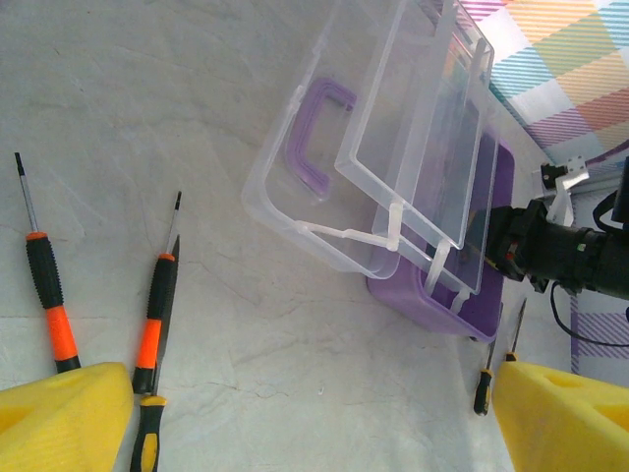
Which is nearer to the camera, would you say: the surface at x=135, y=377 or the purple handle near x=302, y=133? The surface at x=135, y=377
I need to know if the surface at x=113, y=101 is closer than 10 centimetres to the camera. No
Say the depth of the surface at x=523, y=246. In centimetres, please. 37.1 centimetres
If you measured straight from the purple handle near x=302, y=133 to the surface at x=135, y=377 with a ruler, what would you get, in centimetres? 25.8 centimetres
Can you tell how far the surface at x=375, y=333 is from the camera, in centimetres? 40.9 centimetres
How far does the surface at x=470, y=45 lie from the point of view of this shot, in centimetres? 38.6 centimetres
